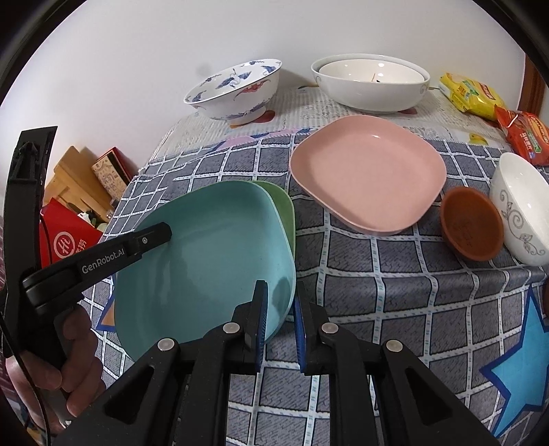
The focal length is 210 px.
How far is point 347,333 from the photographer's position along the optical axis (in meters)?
0.073

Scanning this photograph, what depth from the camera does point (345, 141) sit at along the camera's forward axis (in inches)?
8.84

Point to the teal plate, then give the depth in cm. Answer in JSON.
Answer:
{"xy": [212, 254], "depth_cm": 17.3}

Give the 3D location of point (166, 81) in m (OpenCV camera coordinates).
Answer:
(-0.268, -0.367, 0.355)

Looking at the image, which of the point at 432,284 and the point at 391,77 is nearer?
the point at 432,284

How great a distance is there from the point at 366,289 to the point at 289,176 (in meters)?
0.146

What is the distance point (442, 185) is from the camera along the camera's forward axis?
14.5cm

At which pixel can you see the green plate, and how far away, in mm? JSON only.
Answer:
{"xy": [286, 209], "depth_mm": 172}

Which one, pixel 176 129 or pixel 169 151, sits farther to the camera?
pixel 176 129

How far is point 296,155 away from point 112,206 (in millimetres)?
588

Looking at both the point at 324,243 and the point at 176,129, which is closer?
the point at 324,243

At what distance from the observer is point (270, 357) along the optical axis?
0.140m

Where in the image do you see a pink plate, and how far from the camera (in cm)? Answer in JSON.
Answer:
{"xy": [369, 173], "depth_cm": 20.1}

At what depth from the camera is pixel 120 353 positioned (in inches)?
6.59

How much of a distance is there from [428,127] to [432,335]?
26.7cm

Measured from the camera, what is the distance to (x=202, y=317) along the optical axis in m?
0.149

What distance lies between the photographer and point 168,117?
17.44 inches

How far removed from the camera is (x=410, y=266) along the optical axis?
146mm

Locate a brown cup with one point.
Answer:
(471, 223)

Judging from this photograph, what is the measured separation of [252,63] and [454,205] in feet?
1.380

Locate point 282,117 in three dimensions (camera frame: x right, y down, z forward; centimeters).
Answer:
(0.7, -19.0, 30.9)
